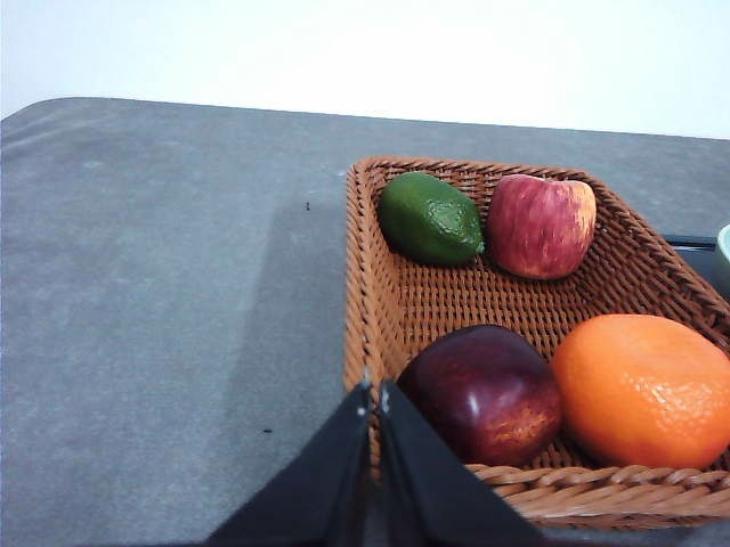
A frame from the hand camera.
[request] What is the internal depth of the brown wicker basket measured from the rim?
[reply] roughly 5.6 cm
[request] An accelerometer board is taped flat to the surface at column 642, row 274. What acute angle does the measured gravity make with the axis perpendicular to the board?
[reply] roughly 65 degrees
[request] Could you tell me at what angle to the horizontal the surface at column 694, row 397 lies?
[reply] roughly 29 degrees
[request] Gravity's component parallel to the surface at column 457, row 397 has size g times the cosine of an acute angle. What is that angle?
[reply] roughly 49 degrees
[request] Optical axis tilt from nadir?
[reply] roughly 57 degrees
